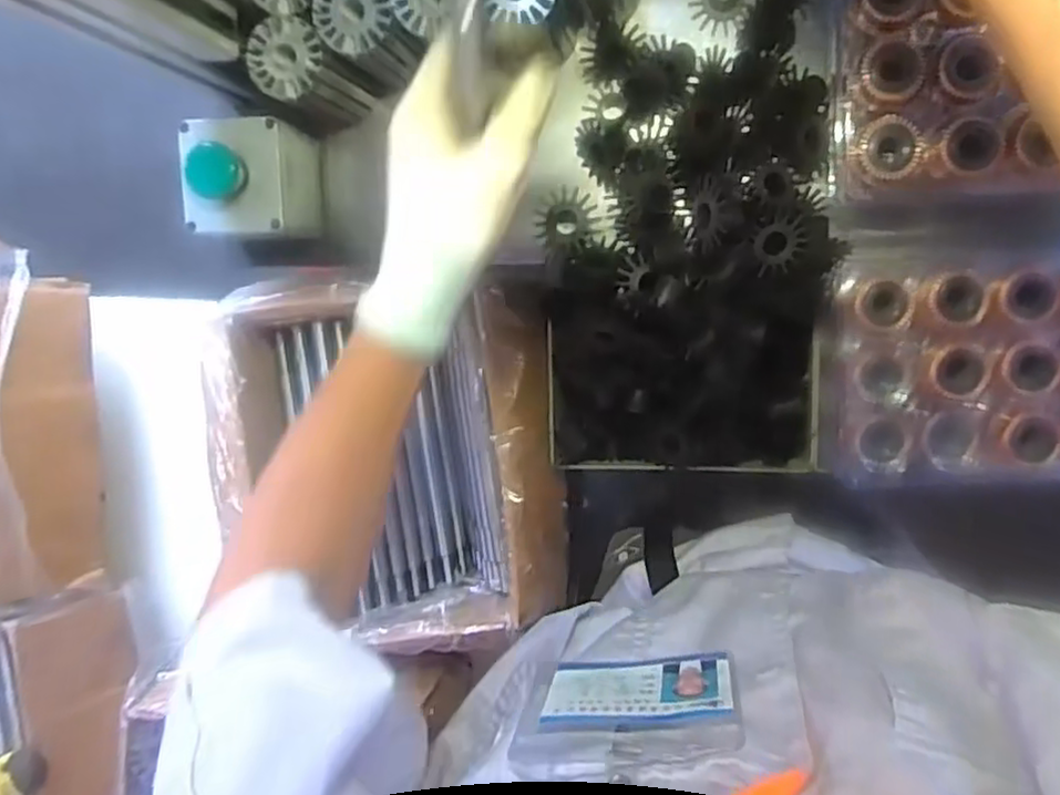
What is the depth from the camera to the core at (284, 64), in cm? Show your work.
Opposite edges: (285, 16), (285, 102)
Actual size parallel to the image plane: about 5.8 cm
Size in the image = 102 - 16 = 86 px
Focal length: about 760 px
Depth = focal length * actual size / size in the image = 760 * 5.8 / 86 = 51.3 cm
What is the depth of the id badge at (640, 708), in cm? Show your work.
Opposite edges: (522, 715), (738, 702)
Actual size parallel to the image plane: about 10.2 cm
Size in the image = sqrt((738 - 522)^2 + (715 - 702)^2) = 216 px
Depth = focal length * actual size / size in the image = 760 * 10.2 / 216 = 35.9 cm
